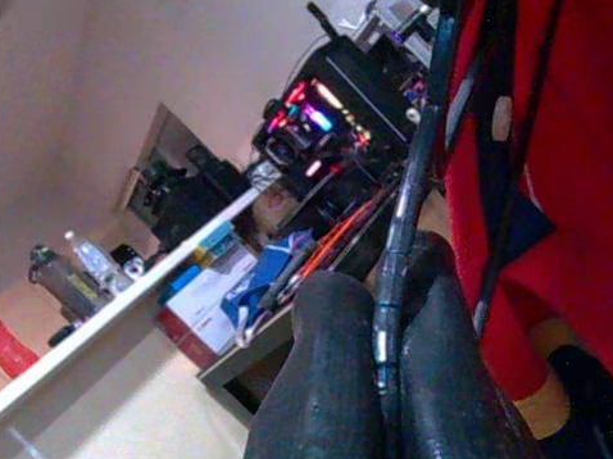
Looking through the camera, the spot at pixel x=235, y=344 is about 1253 millimeters away.
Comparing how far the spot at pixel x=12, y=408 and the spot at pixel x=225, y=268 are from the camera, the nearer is the spot at pixel x=12, y=408.
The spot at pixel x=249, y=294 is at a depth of 1269 millimeters.
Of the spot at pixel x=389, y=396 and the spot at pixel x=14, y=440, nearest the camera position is the spot at pixel x=389, y=396.
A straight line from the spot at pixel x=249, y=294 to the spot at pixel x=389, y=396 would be 1222 millimeters long.
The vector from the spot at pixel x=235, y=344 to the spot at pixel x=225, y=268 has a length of 355 millimeters.
